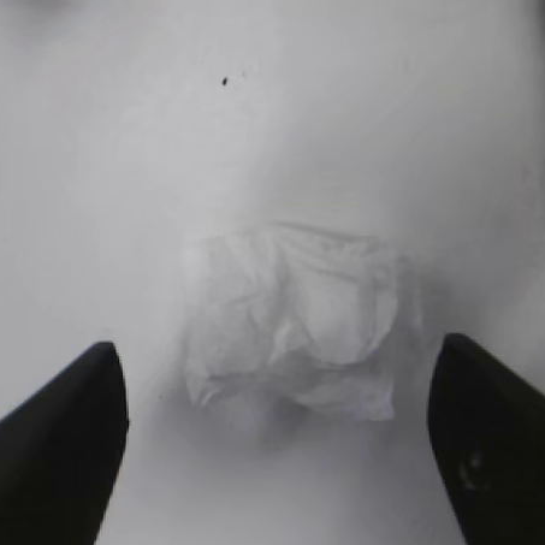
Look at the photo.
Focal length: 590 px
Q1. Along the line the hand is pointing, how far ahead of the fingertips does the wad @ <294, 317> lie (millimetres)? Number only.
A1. 31

